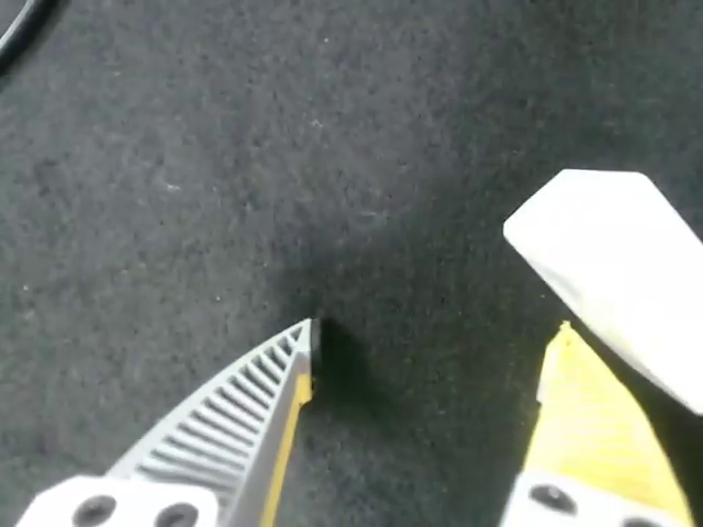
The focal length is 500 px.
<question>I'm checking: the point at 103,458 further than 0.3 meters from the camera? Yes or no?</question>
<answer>No</answer>
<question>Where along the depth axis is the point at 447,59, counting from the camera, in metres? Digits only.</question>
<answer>0.132</answer>
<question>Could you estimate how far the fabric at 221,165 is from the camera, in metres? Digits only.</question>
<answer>0.135</answer>
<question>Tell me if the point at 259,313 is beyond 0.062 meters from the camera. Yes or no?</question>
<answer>Yes</answer>
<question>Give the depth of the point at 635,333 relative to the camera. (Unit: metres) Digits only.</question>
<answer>0.113</answer>
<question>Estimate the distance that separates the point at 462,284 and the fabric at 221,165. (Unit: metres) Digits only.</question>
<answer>0.072</answer>
